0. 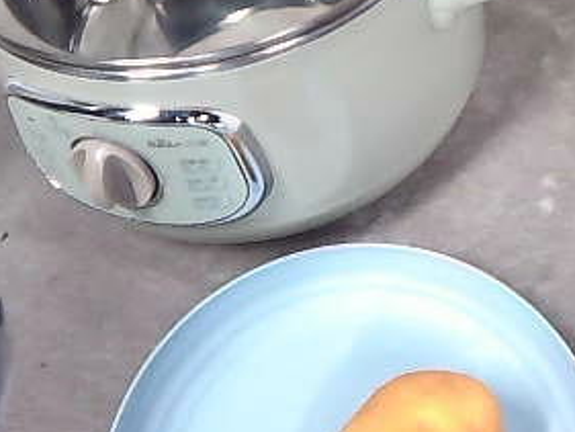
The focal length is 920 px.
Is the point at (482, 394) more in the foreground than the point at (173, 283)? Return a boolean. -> True
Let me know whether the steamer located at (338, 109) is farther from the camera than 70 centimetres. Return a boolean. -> False
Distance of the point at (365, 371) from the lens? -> 40.7 centimetres.
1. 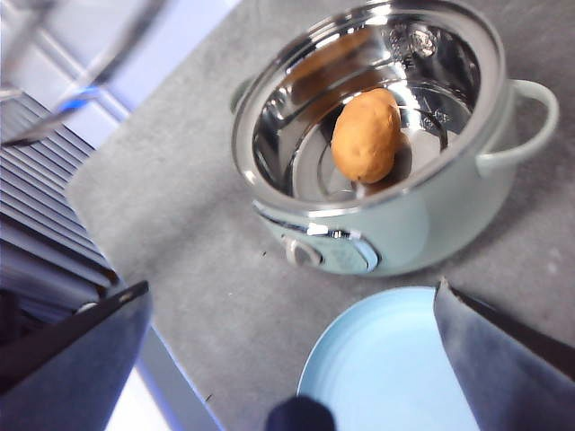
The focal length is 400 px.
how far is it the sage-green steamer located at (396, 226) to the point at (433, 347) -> 11.7 centimetres.
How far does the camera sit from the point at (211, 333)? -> 44.8 centimetres.
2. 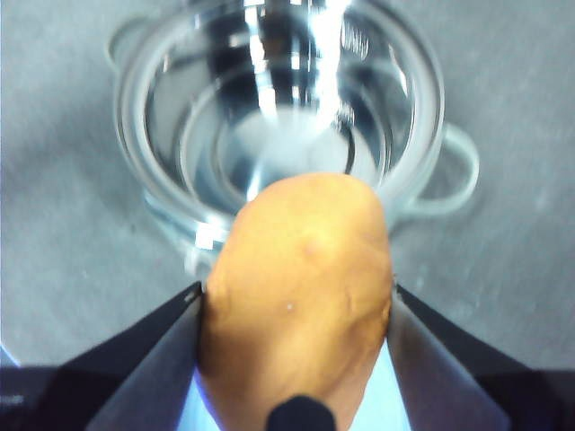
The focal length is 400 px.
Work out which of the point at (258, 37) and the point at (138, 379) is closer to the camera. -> The point at (138, 379).
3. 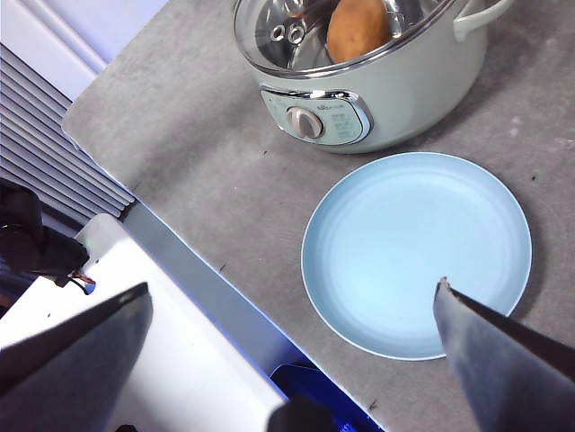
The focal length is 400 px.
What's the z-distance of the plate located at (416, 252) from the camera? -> 37.9 centimetres.
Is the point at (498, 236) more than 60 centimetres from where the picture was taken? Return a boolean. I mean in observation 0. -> False
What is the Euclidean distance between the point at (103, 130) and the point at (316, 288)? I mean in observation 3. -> 51.2 centimetres.
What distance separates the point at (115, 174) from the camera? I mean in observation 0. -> 38.9 centimetres.
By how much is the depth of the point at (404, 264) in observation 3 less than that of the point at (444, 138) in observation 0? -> 7.3 centimetres.
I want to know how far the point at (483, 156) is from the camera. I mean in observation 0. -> 46.6 centimetres.
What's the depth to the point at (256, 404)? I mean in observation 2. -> 10.0 centimetres.
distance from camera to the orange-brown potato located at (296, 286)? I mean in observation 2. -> 10.4 centimetres.
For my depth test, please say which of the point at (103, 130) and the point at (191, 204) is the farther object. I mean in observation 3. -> The point at (103, 130).
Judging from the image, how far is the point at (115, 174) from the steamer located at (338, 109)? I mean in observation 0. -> 9.7 centimetres.
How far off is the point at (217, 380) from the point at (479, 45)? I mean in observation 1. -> 38.5 centimetres.
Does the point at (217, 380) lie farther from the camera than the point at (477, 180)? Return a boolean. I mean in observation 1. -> True
